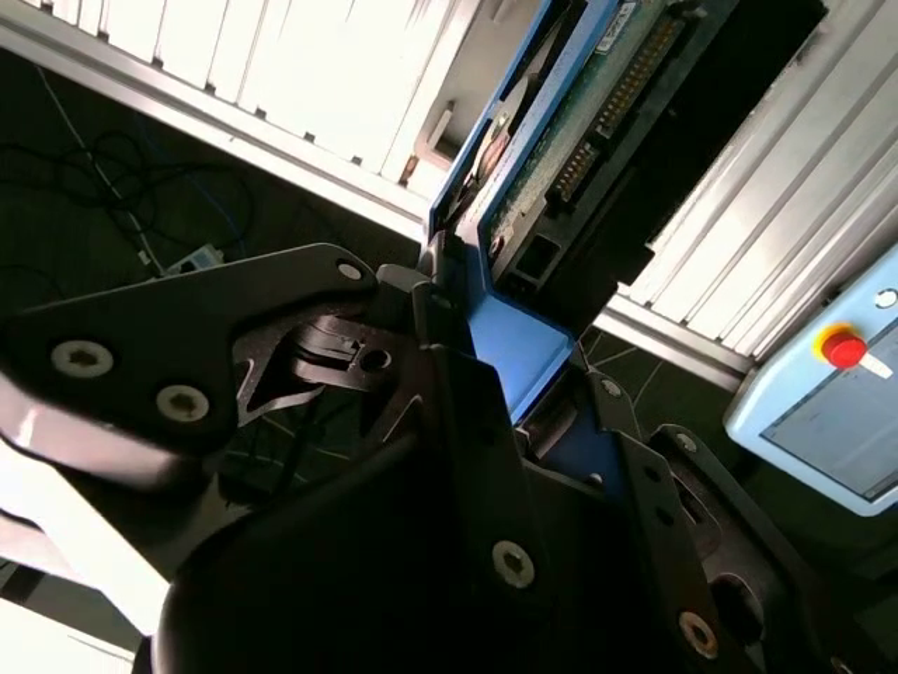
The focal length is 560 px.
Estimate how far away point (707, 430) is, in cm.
164.8
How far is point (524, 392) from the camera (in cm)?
13.4
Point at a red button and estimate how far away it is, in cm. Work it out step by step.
Location: (843, 350)
Edges: (833, 364), (853, 335)
Span in the image = sqrt((853 - 833)^2 + (364 - 335)^2) = 35 px
Real span: about 2.7 cm
Distance = focal length * real span / span in the image = 560 * 2.7 / 35 = 43.2 cm
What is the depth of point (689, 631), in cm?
7.2
